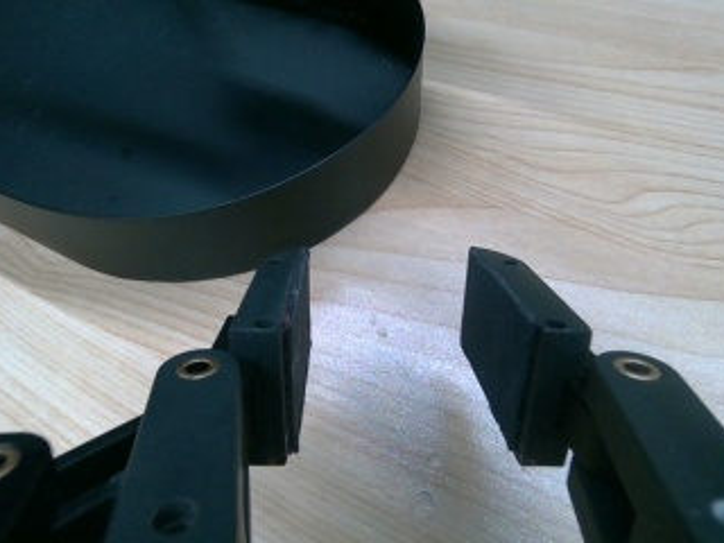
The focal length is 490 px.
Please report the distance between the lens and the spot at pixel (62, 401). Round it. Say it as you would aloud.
thirteen centimetres
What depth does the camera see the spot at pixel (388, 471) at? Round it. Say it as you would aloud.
eleven centimetres
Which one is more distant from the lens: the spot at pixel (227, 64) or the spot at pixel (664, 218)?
the spot at pixel (227, 64)
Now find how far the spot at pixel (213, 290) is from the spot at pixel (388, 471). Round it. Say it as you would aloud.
seven centimetres
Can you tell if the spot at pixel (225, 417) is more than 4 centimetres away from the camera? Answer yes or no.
yes
